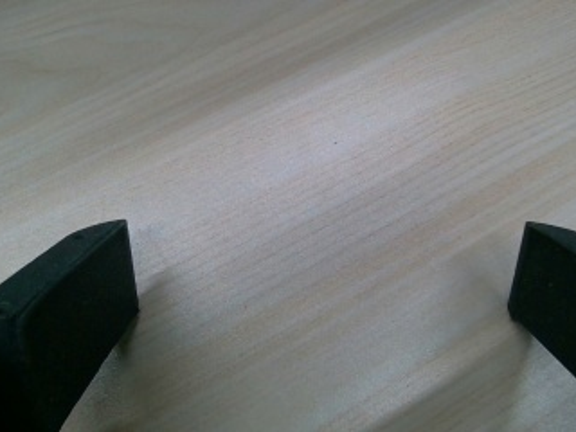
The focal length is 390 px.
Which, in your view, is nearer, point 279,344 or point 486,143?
point 279,344

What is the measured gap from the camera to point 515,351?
97 mm

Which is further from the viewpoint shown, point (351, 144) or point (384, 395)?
point (351, 144)

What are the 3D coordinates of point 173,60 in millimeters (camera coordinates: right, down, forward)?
(-50, -69, 171)

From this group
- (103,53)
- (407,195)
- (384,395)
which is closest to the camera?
(384,395)

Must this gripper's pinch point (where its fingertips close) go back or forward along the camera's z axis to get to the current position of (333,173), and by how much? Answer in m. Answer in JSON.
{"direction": "forward", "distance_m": 0.031}

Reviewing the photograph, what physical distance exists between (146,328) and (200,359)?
25mm

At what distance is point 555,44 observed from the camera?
17.7 centimetres

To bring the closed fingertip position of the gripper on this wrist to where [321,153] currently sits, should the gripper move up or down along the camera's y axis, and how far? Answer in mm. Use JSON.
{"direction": "up", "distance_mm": 31}

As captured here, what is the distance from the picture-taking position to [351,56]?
171 mm

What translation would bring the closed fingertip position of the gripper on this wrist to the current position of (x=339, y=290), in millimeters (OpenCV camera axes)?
(7, 16, 11)

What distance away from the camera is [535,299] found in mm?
88

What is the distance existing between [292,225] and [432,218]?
49mm

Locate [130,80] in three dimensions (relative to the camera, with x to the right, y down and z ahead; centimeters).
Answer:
(-6.7, -5.8, 16.6)

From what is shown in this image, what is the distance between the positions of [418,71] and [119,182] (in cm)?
13.0

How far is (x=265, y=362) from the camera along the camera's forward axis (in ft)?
0.376

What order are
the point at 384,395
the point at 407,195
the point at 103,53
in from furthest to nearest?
the point at 103,53
the point at 407,195
the point at 384,395

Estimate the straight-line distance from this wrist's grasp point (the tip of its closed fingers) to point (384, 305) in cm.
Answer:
3.0

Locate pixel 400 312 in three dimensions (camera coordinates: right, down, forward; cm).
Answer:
(3.5, 3.0, 12.1)

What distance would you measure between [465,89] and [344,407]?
13.3 cm

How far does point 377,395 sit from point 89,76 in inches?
6.58

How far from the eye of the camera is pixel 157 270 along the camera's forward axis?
117 millimetres

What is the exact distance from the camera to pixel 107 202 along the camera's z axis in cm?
13.7

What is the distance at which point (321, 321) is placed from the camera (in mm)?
120

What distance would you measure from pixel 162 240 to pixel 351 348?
69mm

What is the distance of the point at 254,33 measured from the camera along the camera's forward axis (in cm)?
17.8

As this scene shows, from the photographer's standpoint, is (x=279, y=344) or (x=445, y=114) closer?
(x=279, y=344)
